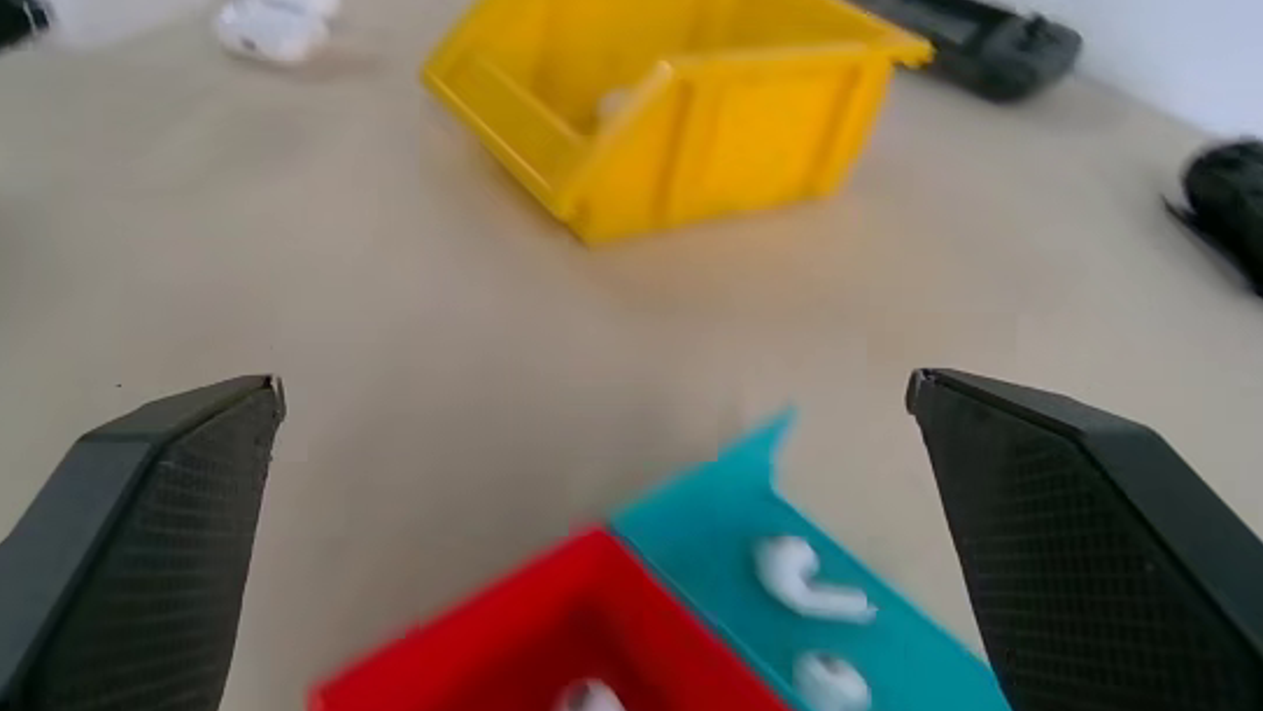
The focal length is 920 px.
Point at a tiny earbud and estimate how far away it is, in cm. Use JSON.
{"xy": [788, 565], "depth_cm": 23.0}
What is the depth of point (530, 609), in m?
0.20
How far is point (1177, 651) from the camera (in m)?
0.06
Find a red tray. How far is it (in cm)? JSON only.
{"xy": [446, 709], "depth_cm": 19.7}
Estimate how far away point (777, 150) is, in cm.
38.8
